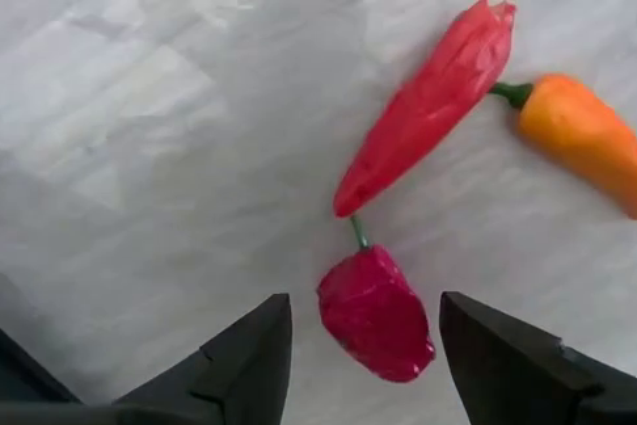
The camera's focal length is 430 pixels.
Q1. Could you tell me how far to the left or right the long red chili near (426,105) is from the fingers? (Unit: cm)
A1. 1.1cm to the right.

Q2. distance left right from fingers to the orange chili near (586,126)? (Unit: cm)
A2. 4.8cm to the right.

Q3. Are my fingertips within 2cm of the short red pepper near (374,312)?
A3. Yes.

